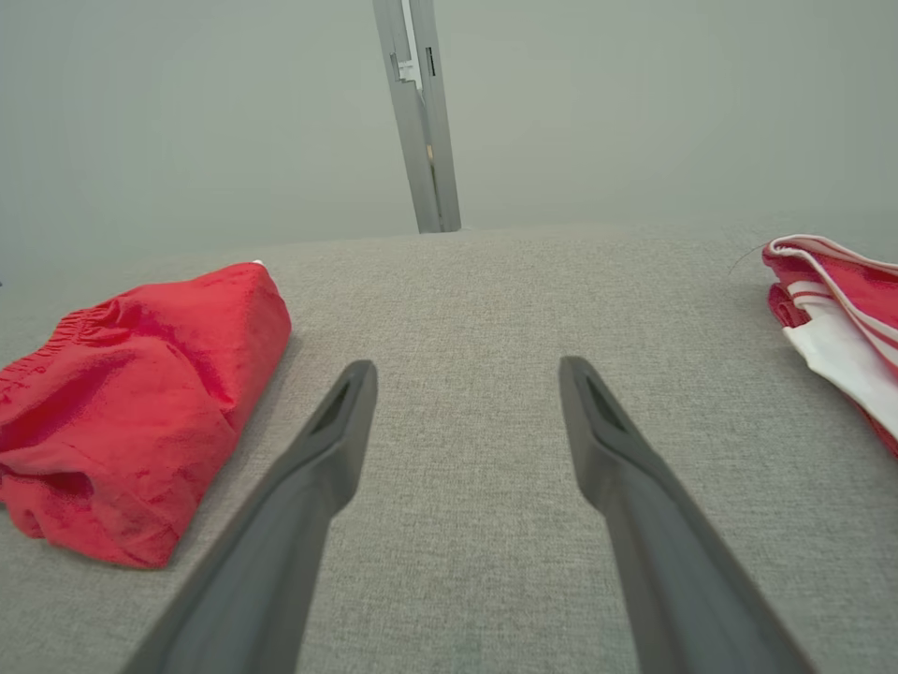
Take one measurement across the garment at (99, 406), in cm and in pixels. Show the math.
Physical size: about 14.1 cm
Edge pixels: (33, 537), (161, 284)
Size in the image = sqrt((161 - 33)^2 + (537 - 284)^2) = 284 px
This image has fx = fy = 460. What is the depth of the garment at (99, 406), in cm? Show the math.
Depth = focal length * physical size / size in the image = 460 * 14.1 / 284 = 22.8 cm
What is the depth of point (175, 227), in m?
0.838
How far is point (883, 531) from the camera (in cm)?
16.6
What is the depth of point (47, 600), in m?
0.190
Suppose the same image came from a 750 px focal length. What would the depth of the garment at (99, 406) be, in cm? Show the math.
Depth = focal length * physical size / size in the image = 750 * 14.1 / 284 = 37.2 cm
